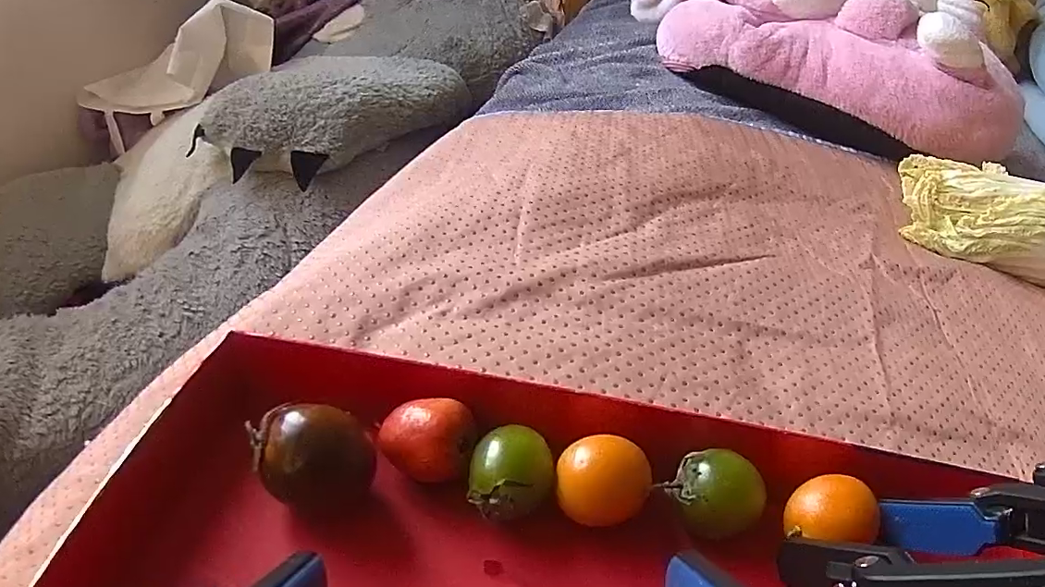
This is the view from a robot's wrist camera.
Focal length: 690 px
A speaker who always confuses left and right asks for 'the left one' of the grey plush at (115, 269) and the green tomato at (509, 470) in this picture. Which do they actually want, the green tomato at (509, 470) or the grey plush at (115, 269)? the green tomato
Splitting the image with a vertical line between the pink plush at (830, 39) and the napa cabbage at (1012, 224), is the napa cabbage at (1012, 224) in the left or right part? right
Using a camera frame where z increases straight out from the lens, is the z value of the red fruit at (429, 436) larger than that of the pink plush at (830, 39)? no
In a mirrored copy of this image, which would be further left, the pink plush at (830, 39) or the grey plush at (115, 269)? the pink plush
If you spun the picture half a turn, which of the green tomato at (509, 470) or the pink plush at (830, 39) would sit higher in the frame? the green tomato
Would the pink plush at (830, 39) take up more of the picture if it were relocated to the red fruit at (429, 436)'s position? yes
